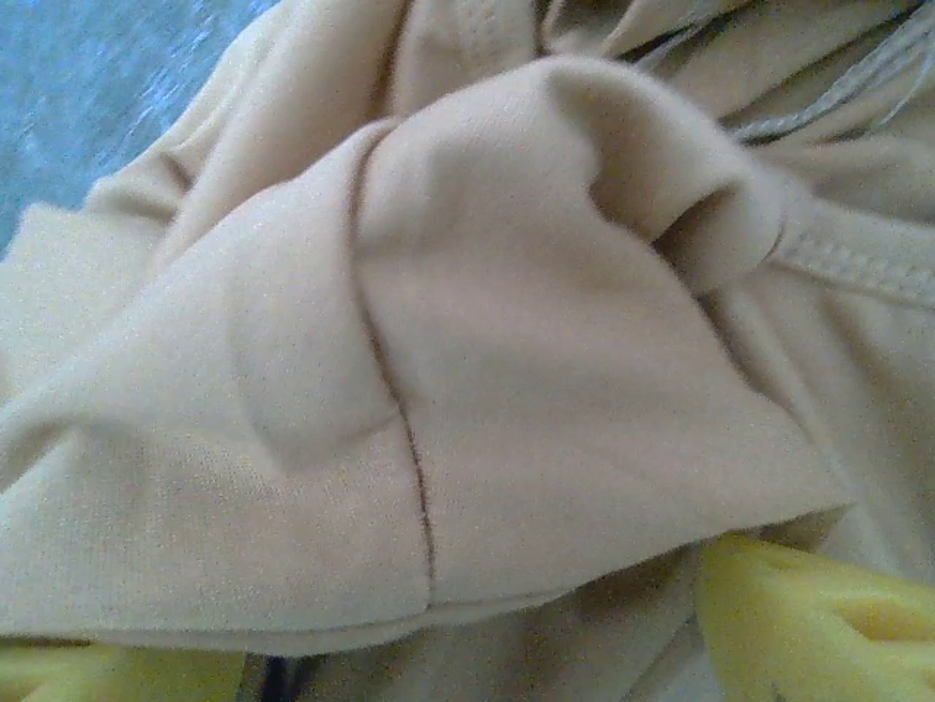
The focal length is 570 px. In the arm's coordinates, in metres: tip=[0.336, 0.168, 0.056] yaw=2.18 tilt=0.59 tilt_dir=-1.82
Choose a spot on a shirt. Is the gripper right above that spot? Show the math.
Shirt: pixel (439, 380)
Going straight down, the gripper lands at: (475, 561)
Offset right in the picture: about 0.002 m
Offset up in the picture: about 0.031 m
Picture right, in the arm's axes = (cos(yaw), sin(yaw)) = (cos(2.18), sin(2.18)) = (-0.572, 0.820)
Picture up, in the arm's axes = (-sin(yaw), cos(yaw)) = (-0.820, -0.572)
Move = offset right * picture right + offset up * picture up = 0.002 * (-0.572, 0.820) + 0.031 * (-0.820, -0.572) = (-0.027, -0.016) m
New position = tip + move = (0.336, 0.168) + (-0.027, -0.016) = (0.309, 0.152) m
Distance to move = sqrt((-0.027)^2 + (-0.016)^2) = 0.031 m
Lined up (within 0.02 m)? 0.031 >= 0.02, so no
